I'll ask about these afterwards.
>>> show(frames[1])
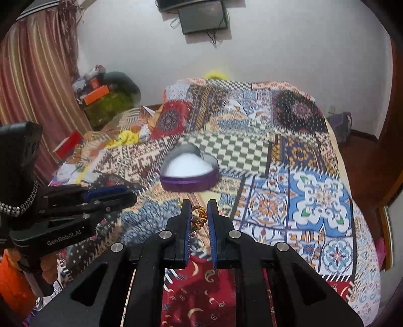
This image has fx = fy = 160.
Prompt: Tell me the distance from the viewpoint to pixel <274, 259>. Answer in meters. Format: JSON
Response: {"answer_m": 0.060}

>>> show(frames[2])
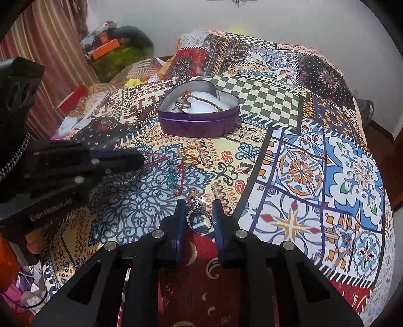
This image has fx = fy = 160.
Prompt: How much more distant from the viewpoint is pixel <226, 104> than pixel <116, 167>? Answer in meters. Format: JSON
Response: {"answer_m": 0.074}

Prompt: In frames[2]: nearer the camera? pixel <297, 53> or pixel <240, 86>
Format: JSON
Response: {"answer": "pixel <240, 86>"}

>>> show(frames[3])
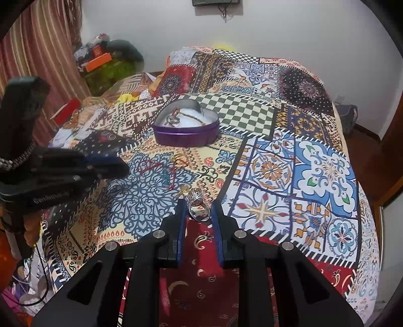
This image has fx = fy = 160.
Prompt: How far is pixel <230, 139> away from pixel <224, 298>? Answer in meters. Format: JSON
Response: {"answer_m": 0.210}

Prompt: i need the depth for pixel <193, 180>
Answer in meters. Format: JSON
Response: {"answer_m": 0.186}

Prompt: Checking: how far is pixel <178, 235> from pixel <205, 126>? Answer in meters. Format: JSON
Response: {"answer_m": 0.164}

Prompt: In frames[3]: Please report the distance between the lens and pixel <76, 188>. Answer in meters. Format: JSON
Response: {"answer_m": 0.097}

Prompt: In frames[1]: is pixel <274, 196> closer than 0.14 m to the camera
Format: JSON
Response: {"answer": false}

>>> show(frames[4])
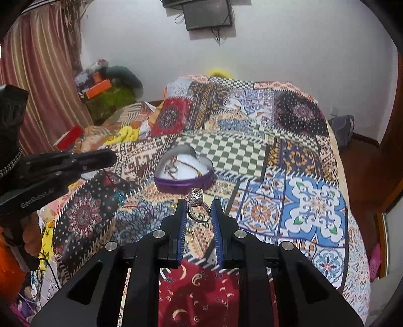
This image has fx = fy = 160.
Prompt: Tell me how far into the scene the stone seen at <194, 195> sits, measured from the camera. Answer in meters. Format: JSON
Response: {"answer_m": 0.157}

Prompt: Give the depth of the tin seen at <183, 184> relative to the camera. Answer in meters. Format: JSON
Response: {"answer_m": 0.243}

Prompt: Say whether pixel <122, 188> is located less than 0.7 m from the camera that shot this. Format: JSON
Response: {"answer": true}

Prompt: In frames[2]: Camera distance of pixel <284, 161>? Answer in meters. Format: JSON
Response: {"answer_m": 0.152}

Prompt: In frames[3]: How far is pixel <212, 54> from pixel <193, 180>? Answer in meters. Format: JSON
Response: {"answer_m": 0.710}

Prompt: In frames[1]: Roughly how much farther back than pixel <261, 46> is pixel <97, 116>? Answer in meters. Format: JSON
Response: {"answer_m": 0.482}

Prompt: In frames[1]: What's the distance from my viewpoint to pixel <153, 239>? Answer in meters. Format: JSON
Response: {"answer_m": 0.073}

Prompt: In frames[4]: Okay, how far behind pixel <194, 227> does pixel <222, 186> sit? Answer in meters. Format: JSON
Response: {"answer_m": 0.055}

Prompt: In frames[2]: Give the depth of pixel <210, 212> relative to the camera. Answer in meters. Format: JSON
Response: {"answer_m": 0.123}

